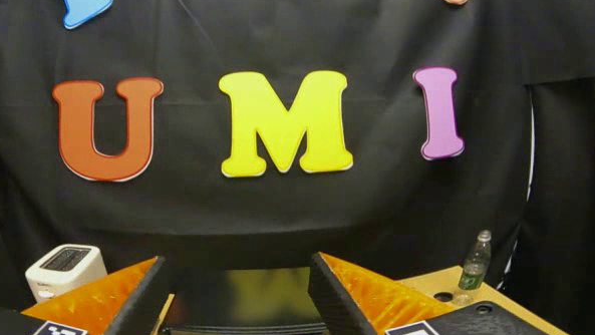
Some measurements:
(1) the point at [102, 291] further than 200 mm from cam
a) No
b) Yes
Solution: a
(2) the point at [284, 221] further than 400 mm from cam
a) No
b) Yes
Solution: b
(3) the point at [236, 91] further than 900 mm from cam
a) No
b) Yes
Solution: a
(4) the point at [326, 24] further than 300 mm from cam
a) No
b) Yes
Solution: b
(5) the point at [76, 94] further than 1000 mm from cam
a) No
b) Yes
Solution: a
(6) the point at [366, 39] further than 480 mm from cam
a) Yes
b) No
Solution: a
